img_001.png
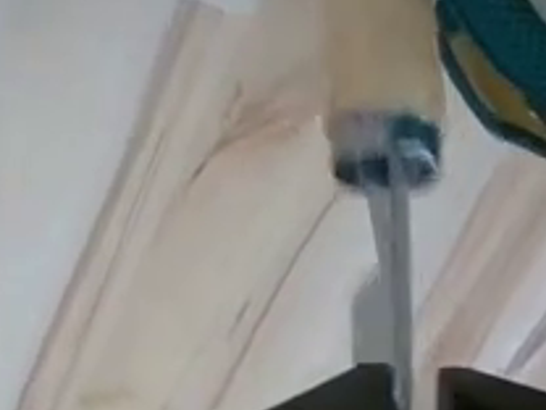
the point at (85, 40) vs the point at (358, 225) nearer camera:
the point at (85, 40)
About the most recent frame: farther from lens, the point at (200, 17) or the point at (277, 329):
the point at (277, 329)
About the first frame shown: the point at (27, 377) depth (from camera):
10.8 inches
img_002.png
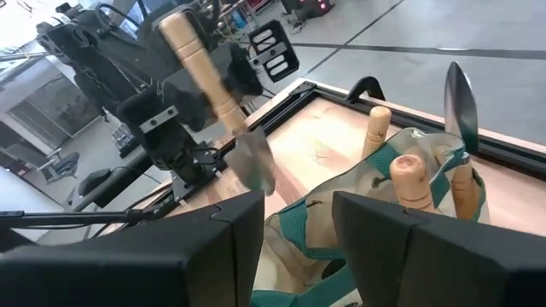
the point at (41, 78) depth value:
158.1 inches
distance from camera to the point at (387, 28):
112.2 inches
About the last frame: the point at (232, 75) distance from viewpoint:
9.0 inches
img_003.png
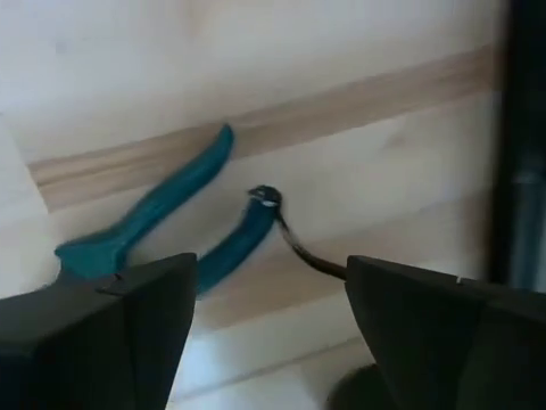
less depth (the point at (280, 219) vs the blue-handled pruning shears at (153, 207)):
the blue-handled pruning shears at (153, 207)
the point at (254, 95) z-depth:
5.1 inches
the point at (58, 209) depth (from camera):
5.2 inches
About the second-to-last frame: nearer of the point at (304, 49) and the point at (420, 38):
the point at (420, 38)
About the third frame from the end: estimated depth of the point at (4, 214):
9.5 inches
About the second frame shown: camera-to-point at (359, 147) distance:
18.6 inches
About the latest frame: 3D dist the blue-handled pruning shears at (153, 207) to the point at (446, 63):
4.7 inches
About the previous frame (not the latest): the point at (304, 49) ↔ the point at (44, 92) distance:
150.6 inches
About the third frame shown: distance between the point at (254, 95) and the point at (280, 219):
2.0 inches
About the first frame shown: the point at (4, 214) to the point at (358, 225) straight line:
4.4 inches
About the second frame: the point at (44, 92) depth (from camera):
159.9 inches
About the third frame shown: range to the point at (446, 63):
5.5 inches
